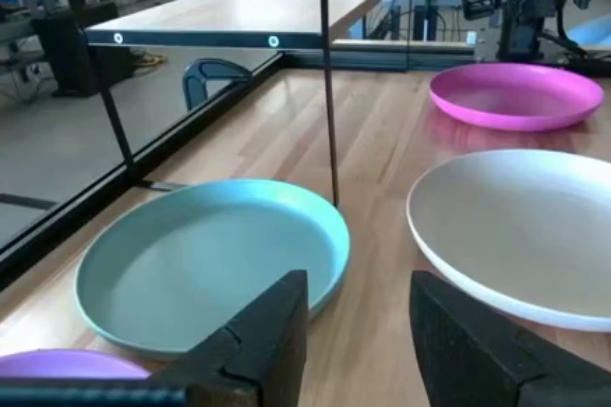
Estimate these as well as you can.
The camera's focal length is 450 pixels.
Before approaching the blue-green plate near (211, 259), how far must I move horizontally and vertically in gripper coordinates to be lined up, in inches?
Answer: left by 3.7 inches; down by 3.6 inches
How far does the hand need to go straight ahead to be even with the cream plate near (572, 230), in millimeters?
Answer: 219 millimeters
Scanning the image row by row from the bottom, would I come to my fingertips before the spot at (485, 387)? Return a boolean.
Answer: false
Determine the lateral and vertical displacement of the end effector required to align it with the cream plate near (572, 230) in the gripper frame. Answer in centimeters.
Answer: right by 17.7 centimeters; down by 7.3 centimeters
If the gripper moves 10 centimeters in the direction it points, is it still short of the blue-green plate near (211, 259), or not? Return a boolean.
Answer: true
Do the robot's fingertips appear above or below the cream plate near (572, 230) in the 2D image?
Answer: below
